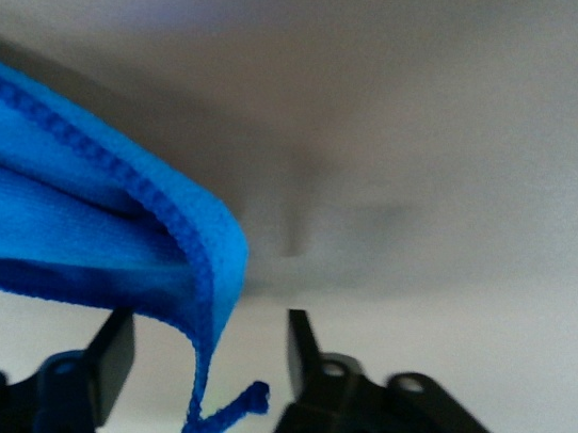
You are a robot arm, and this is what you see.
Operator check: the blue towel located at [26, 197] left or right of TCP?
(A) left (B) right
Answer: A
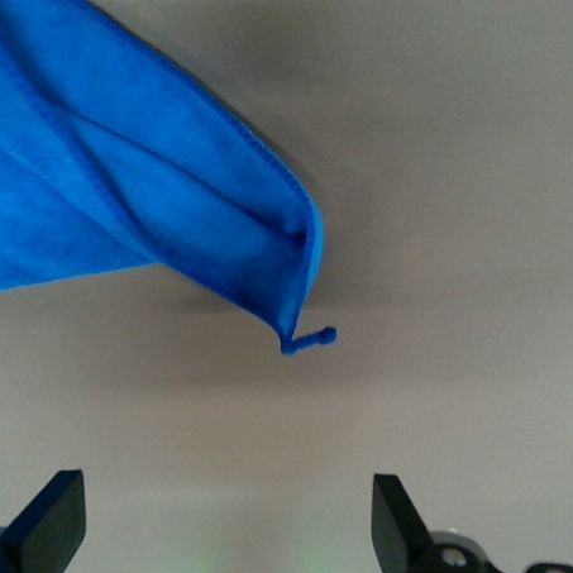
Operator check: the blue towel located at [38, 148] left or right of TCP?
(A) right (B) left
Answer: B
